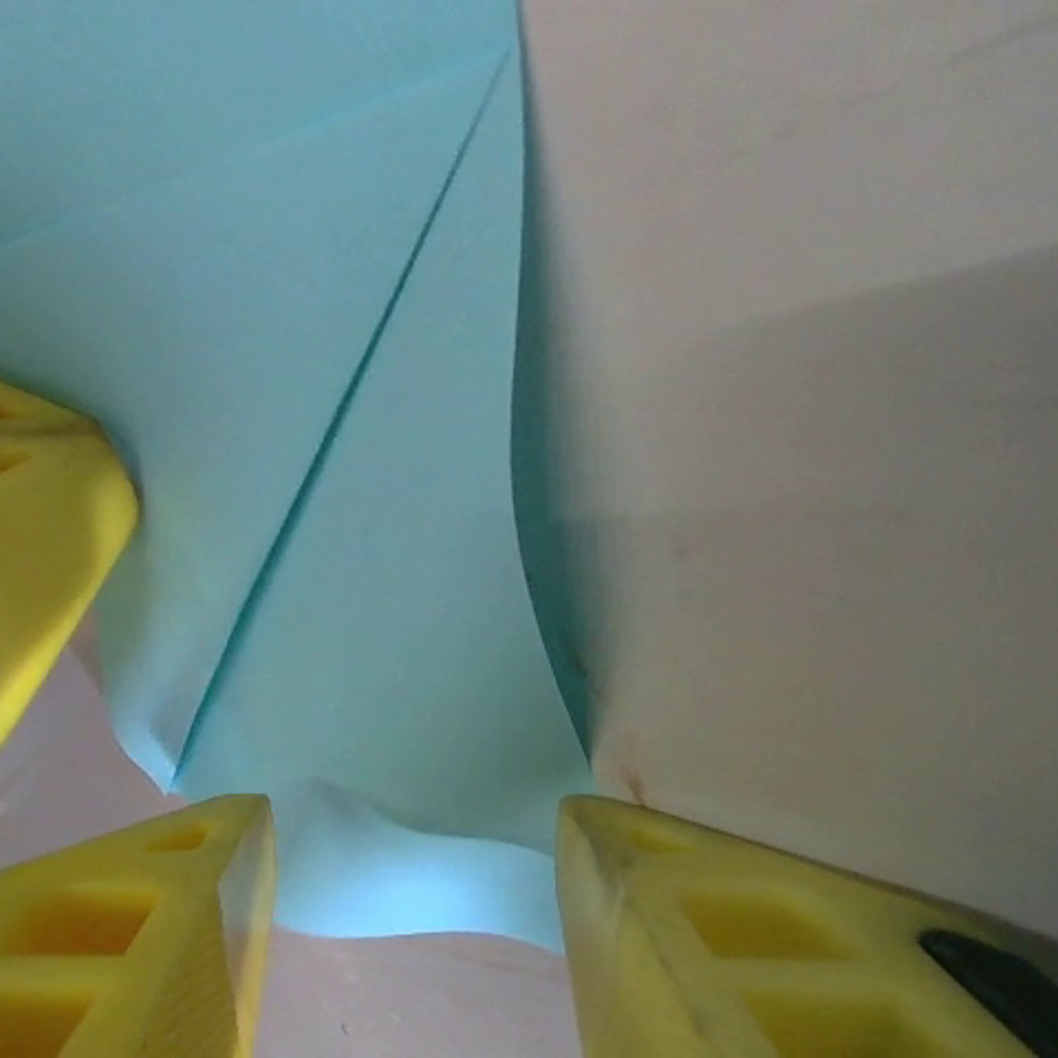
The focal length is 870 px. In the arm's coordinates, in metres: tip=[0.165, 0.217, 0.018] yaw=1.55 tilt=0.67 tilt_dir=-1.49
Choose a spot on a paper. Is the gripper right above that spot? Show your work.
Paper: pixel (366, 552)
Where the gripper would land: (467, 790)
Error right in the picture ~ -0.015 m
Error up in the picture ~ 0.028 m
Picture right, in the arm's axes = (cos(yaw), sin(yaw)) = (cos(1.55), sin(1.55)) = (0.021, 1.000)
Picture up, in the arm's axes = (-sin(yaw), cos(yaw)) = (-1.000, 0.021)
Move = error right * picture right + error up * picture up = -0.015 * (0.021, 1.000) + 0.028 * (-1.000, 0.021) = (-0.028, -0.014) m
New position = tip + move = (0.165, 0.217) + (-0.028, -0.014) = (0.137, 0.203) m
Distance to move = sqrt((-0.028)**2 + (-0.014)**2) = 0.031 m
Lined up (within 0.02 m)? 0.031 >= 0.02, so no
